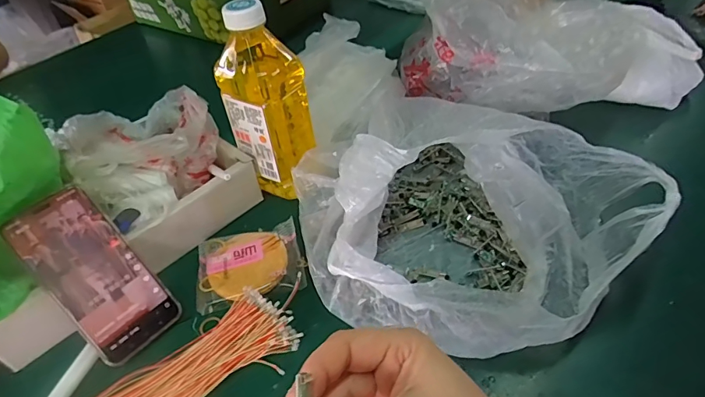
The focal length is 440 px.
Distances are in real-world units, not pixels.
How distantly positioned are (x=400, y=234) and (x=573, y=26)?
362 mm

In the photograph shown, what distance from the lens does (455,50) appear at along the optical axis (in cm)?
56.7

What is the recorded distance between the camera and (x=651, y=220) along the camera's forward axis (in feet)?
1.295

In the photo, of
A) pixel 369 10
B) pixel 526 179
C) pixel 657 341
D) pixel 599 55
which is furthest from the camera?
pixel 369 10

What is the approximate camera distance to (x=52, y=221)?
15.77 inches

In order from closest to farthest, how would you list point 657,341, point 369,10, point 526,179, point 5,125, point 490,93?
point 5,125 → point 657,341 → point 526,179 → point 490,93 → point 369,10

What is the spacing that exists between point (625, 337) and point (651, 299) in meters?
0.051

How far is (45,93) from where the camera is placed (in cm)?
105.6

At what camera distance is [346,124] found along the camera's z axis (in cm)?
58.8

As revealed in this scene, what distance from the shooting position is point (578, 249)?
1.428ft

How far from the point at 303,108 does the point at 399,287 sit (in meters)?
0.237

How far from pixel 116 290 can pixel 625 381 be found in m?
0.448

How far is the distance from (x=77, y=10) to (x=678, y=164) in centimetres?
274.3

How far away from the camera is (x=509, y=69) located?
534 millimetres

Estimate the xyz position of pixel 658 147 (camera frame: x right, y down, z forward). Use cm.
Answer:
(39.4, -6.5, 58.6)

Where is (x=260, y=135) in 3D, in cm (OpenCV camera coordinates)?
(-10.2, -6.9, 48.8)

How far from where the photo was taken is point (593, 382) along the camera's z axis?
0.364 meters

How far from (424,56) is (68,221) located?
48.9 cm

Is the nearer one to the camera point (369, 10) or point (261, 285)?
point (261, 285)

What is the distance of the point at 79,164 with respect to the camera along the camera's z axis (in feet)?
1.446

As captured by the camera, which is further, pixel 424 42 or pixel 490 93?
pixel 424 42

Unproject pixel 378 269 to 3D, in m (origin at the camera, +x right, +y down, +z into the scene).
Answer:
(0.022, 0.059, 0.372)
